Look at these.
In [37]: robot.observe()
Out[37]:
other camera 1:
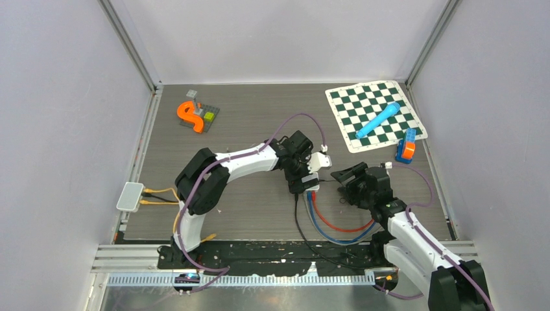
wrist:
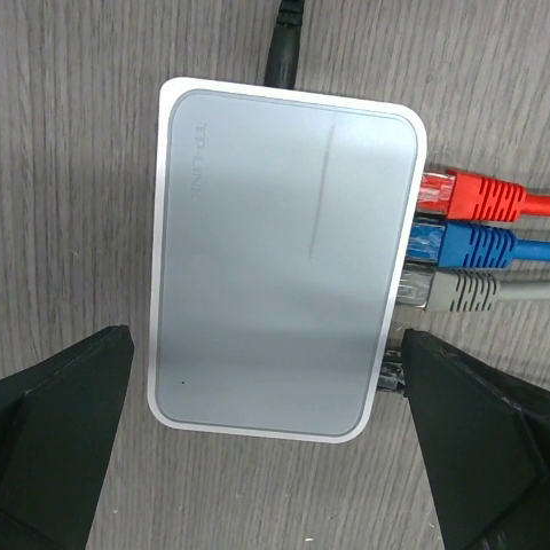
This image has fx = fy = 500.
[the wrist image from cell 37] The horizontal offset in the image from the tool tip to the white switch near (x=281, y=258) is 5 mm to the right.
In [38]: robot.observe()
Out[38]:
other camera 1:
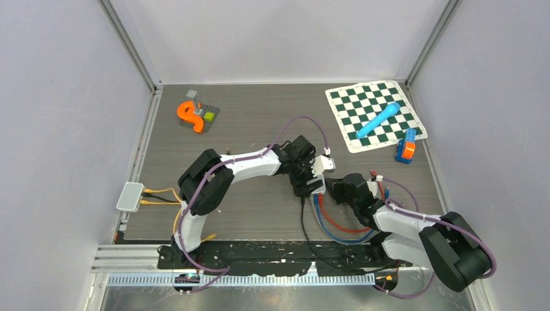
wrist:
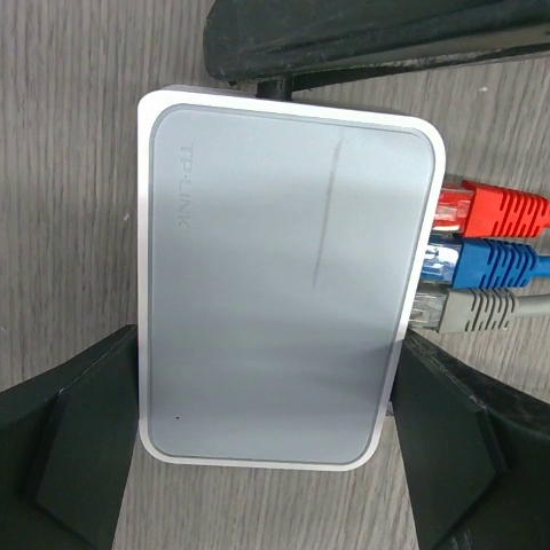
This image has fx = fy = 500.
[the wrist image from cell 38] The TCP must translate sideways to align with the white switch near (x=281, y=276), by 5 mm to the right.
